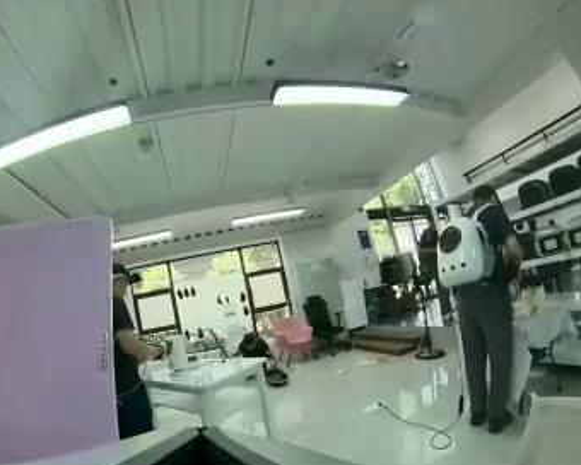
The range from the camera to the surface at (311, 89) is 190.0 cm.
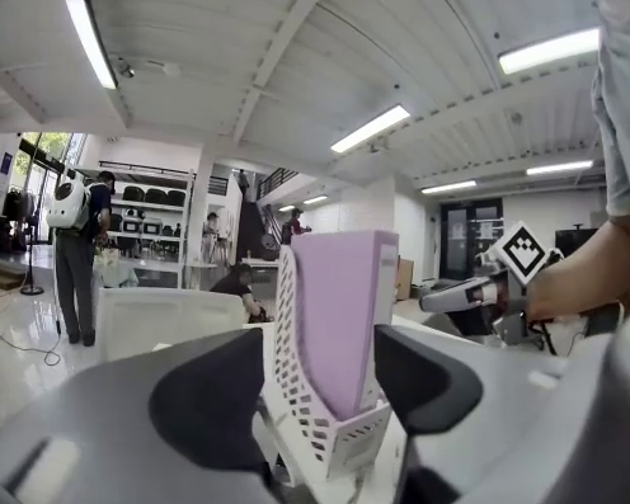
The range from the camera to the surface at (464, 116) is 163.1 cm.
